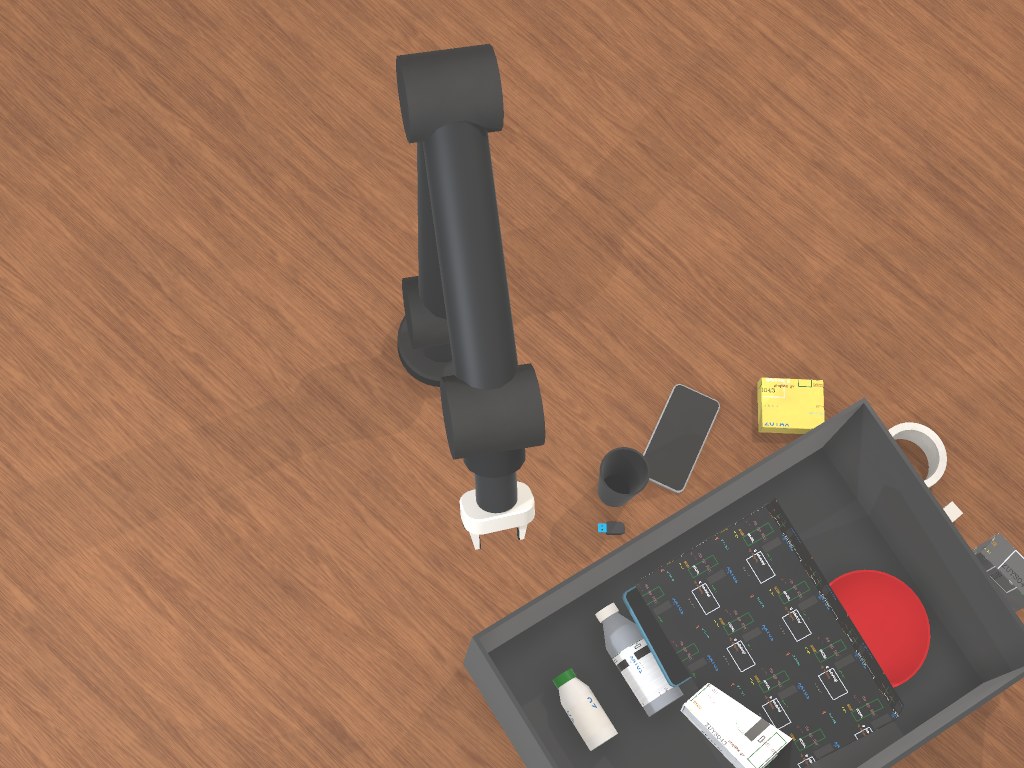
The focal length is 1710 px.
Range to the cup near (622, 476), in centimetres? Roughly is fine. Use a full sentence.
The range from the camera to the cup near (622, 476) is 239 centimetres.
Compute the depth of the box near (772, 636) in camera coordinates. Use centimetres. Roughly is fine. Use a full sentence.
Along the camera's viewing axis, the box near (772, 636) is 213 centimetres out.
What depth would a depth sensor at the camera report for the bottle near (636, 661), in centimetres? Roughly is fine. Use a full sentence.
From the lens, the bottle near (636, 661) is about 226 centimetres away.
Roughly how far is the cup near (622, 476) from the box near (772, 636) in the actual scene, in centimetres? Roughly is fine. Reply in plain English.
Straight-line distance, the cup near (622, 476) to the box near (772, 636): 36 centimetres.
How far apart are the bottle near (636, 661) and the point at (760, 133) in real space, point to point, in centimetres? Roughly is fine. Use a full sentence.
A straight line from the bottle near (636, 661) to the point at (760, 133) would be 83 centimetres long.
